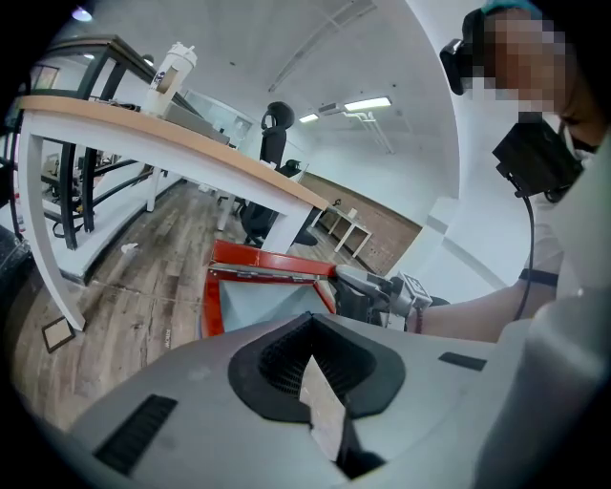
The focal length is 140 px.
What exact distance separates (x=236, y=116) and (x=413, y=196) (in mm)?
6469

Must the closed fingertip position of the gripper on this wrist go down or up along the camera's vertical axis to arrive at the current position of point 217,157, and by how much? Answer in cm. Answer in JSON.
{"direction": "up", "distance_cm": 19.2}

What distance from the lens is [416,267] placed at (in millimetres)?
2230

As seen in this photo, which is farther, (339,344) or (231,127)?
(231,127)

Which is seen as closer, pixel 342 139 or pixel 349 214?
pixel 349 214

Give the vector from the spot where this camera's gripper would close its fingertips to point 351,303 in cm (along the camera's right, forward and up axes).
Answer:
(6.5, 12.2, -4.8)

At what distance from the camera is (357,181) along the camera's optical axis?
3699 mm

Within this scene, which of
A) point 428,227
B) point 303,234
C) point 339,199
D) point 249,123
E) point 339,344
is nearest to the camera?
point 339,344

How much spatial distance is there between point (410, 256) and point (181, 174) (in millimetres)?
3028

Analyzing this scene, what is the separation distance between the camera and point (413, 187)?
8.437ft

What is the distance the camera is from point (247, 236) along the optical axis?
1.443 metres

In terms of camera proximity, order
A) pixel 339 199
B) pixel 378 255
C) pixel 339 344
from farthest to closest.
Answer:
pixel 339 199, pixel 378 255, pixel 339 344

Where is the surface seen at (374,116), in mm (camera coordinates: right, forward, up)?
(1560, 2599, 3014)

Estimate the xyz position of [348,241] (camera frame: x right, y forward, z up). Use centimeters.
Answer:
(103.3, 365.2, 7.0)

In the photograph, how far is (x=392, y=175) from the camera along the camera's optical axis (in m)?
2.973

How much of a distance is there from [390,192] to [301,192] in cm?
342.5

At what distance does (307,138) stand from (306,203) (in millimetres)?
6661

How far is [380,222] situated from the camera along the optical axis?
10.228ft

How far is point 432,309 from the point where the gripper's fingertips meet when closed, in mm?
239

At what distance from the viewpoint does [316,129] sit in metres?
4.814

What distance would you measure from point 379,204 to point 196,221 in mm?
3519

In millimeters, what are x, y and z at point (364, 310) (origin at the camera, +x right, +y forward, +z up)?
(91, 217, -110)

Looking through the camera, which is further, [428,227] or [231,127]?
[231,127]

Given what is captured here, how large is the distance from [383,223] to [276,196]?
10.854ft

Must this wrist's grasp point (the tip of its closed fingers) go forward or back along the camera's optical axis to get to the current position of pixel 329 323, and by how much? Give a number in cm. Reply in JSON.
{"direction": "back", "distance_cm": 1.8}

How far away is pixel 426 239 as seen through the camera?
86.30 inches

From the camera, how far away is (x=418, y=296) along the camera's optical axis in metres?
0.202
